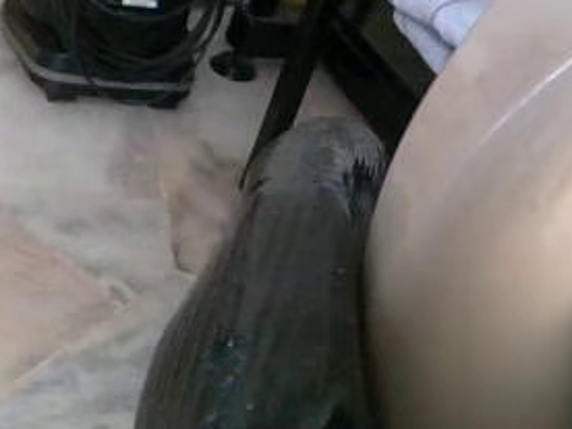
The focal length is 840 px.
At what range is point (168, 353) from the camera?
0.232ft

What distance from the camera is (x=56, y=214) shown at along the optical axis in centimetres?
111.0

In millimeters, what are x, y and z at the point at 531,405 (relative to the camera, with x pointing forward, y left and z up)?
(65, -18, -14)

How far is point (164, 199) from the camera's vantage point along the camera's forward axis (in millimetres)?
1202

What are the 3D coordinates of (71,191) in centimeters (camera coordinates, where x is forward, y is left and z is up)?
(115.1, 29.0, 3.4)

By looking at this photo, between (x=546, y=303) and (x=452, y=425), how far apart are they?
12mm

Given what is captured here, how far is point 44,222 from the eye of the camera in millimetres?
1093

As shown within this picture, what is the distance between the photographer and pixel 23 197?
1.111 metres

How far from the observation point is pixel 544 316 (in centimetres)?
6.3

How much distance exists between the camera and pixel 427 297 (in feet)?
0.211

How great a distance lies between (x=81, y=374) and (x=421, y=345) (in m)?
0.930

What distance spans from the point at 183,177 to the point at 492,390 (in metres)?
1.199

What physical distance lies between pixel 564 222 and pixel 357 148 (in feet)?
0.090

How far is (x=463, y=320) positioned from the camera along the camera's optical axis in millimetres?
64

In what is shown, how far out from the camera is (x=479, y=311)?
0.064 m

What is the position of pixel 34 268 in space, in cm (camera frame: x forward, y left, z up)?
(103.5, 30.2, -6.2)
